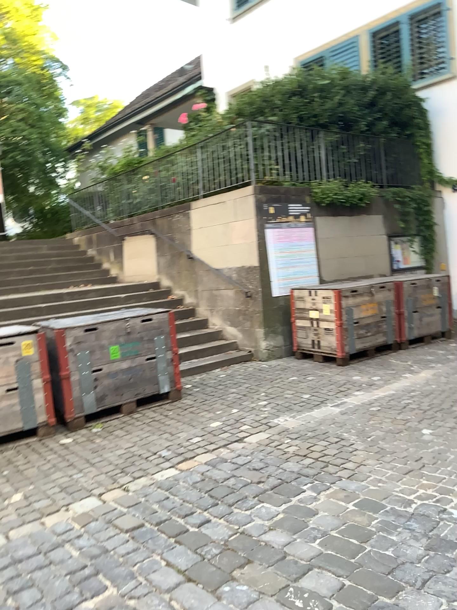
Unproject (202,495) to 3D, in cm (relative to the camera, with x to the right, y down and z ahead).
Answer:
(-15, 119, 306)

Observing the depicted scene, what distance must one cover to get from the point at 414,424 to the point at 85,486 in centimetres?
244

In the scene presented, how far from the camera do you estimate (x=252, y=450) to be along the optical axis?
3.73 metres

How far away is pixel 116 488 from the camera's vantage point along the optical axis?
3334 mm

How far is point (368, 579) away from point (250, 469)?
1381 mm

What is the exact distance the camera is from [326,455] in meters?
3.47

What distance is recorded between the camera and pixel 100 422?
15.7 ft

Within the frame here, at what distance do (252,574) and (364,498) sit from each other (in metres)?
0.86

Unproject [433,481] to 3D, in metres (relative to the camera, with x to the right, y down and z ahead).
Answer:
(1.16, 1.03, 2.84)

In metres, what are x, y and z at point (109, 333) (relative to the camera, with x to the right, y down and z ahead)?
(-1.14, 0.34, 4.88)

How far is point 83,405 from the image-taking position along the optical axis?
186 inches

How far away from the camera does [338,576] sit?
2105 mm

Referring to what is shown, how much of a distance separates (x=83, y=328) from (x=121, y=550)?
2561 millimetres

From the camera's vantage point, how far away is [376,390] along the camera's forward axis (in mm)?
4883

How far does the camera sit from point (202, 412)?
4.82 metres

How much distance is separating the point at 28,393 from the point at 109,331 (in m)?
0.91

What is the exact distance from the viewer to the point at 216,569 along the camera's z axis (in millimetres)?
2273
